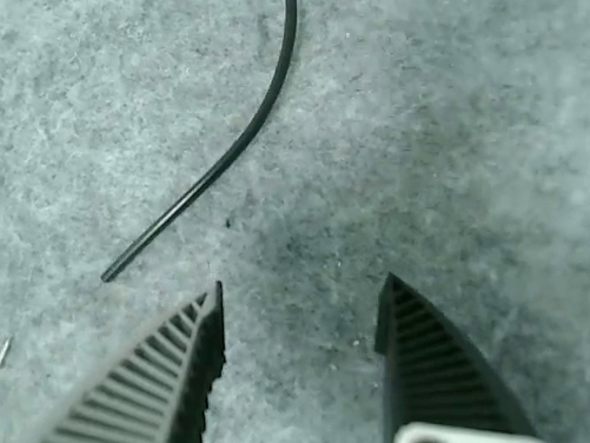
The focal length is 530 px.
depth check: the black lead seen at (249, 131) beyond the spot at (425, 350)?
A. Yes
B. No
A.

